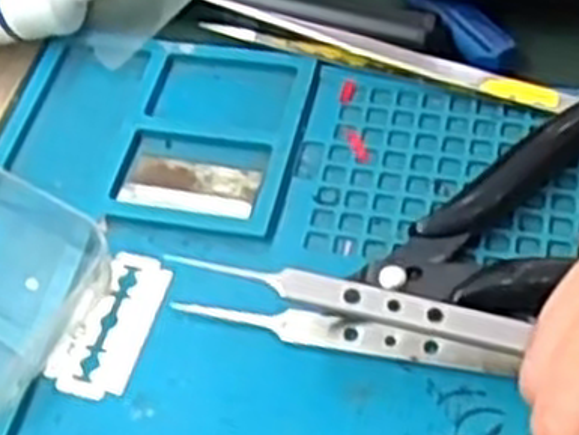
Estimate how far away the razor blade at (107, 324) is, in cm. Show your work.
Endpoints: (140, 255), (77, 397)
Real size: about 4.1 cm
Apparent size = sqrt((140 - 77)^2 + (397 - 255)^2) = 155 px
Focal length: about 1120 px
Depth = focal length * real size / apparent size = 1120 * 4.1 / 155 = 29.6 cm
